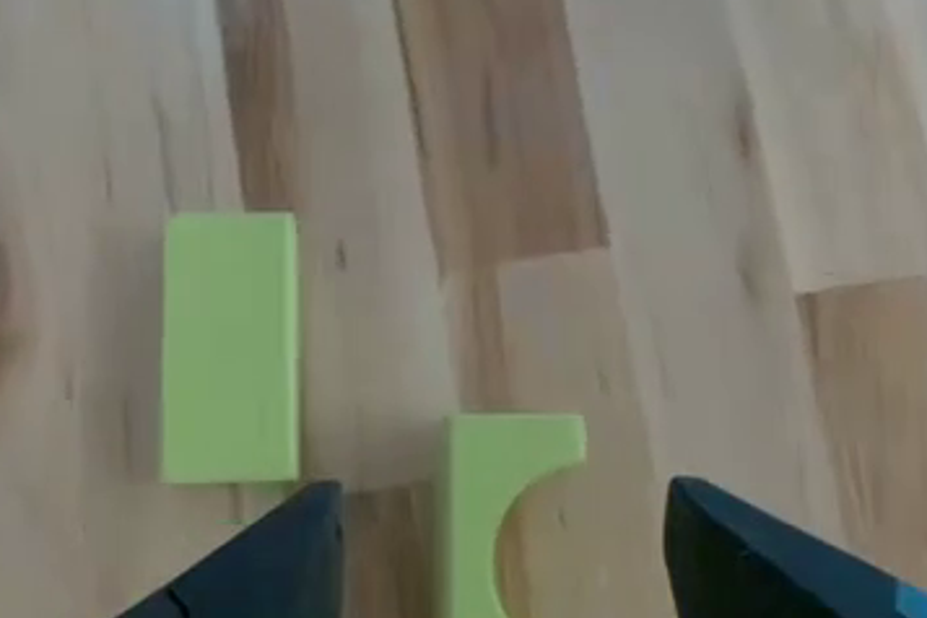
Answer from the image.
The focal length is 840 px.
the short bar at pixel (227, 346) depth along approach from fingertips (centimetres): 8.1
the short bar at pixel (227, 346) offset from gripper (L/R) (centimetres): left 5.6
